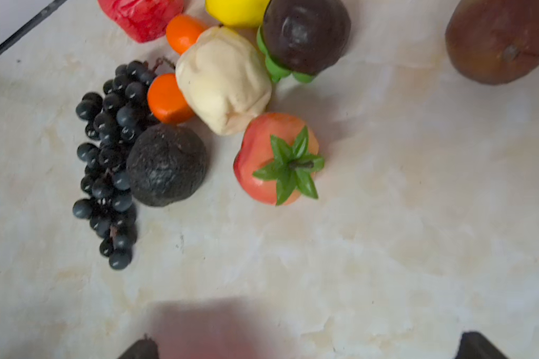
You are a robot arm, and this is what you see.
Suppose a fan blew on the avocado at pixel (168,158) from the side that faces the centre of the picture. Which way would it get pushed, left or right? left
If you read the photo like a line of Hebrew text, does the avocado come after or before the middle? after
